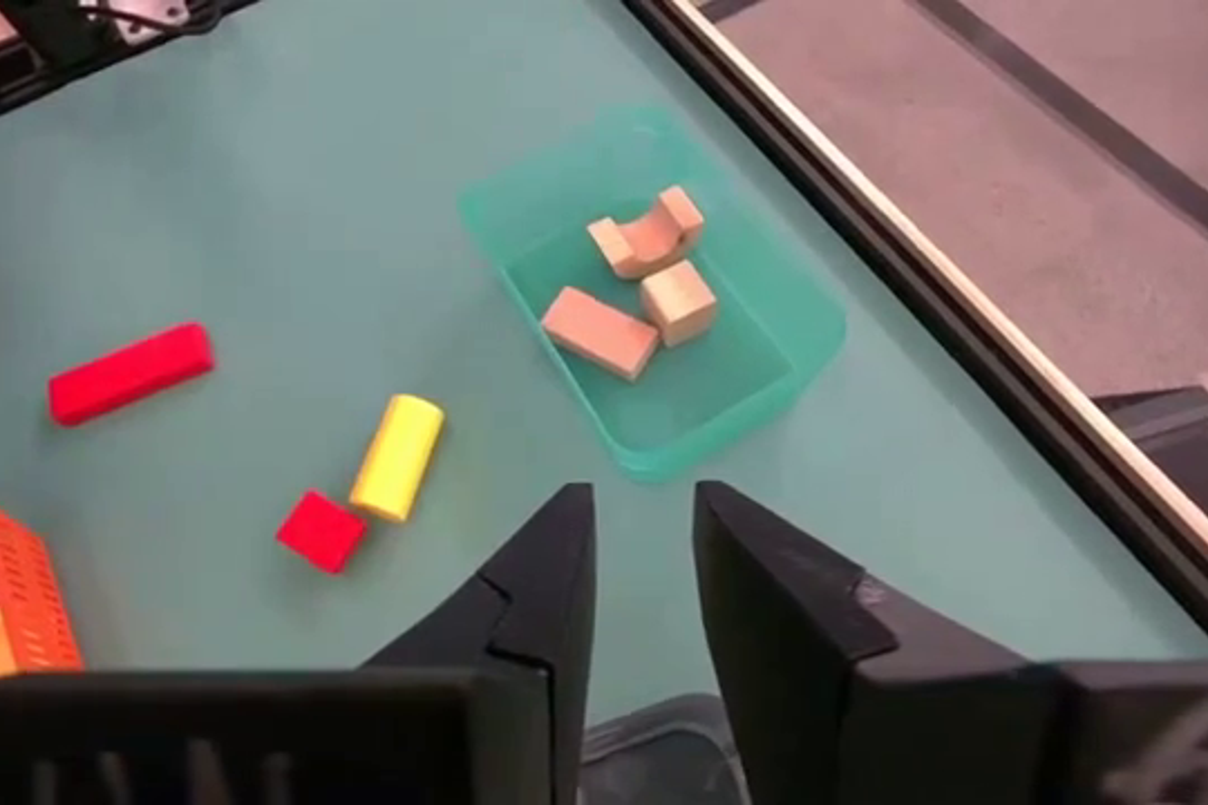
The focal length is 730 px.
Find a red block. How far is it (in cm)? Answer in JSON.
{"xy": [171, 356], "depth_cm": 42.5}
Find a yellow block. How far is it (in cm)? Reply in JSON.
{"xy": [399, 457], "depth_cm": 37.1}
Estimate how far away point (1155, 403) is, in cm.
73.9
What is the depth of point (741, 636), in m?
0.084
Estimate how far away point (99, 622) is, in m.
0.375
